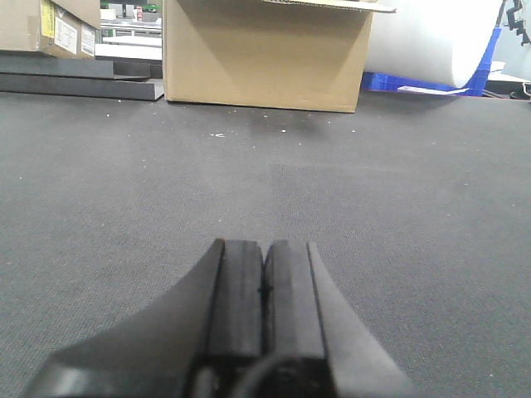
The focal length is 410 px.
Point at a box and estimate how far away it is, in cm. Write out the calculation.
Location: (255, 53)
Edge pixels: (163, 50), (365, 56)
Size in the image = sqrt((365 - 163)^2 + (56 - 50)^2) = 202 px
Actual size ≈ 43.3 cm
Depth = focal length * actual size / size in the image = 410 * 43.3 / 202 = 87.9 cm
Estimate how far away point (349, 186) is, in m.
0.54
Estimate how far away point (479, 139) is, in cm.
80.6
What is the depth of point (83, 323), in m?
0.28
